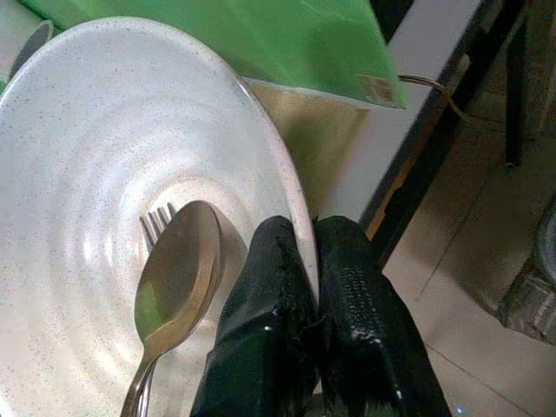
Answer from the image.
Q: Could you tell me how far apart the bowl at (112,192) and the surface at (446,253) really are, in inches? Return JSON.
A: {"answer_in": 31.5}
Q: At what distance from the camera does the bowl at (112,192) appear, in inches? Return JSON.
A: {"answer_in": 6.6}
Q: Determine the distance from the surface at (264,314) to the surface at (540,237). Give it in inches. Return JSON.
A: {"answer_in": 17.9}
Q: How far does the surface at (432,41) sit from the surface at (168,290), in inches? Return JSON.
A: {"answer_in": 8.0}
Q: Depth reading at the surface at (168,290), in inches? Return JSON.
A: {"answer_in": 5.7}
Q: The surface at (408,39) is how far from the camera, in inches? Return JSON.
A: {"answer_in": 8.5}
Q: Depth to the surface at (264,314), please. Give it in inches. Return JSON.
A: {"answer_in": 2.4}
